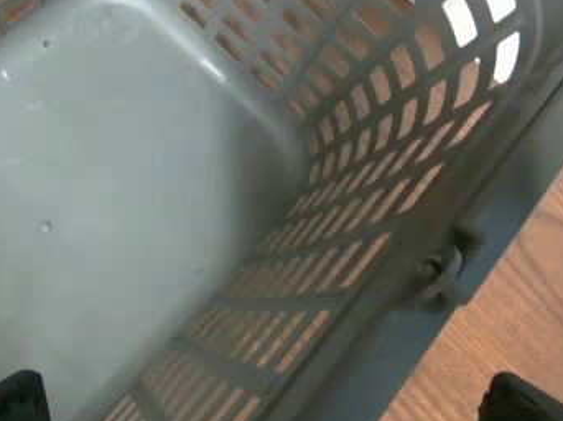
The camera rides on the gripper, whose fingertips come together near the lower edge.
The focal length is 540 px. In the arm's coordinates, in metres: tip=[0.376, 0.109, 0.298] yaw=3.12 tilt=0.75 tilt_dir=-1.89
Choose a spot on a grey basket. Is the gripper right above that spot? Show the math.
Grey basket: at (181, 211)
Spot straight below the gripper: (149, 365)
Gap right in the picture ≈ 0.017 m
Gap up in the picture ≈ 0.107 m
Picture right, in the arm's axes = (cos(yaw), sin(yaw)) = (cos(3.12), sin(3.12)) = (-1.000, 0.022)
Picture up, in the arm's axes = (-sin(yaw), cos(yaw)) = (-0.022, -1.000)
Move = gap right × picture right + gap up × picture up = 0.017 × (-1.000, 0.022) + 0.107 × (-0.022, -1.000) = (-0.019, -0.107) m
New position = tip + move = (0.376, 0.109) + (-0.019, -0.107) = (0.357, 0.002) m
Length of the move = √((-0.019)² + (-0.107)²) = 0.109 m
Lined up (within 0.02 m)? 0.109 ≥ 0.02, so no
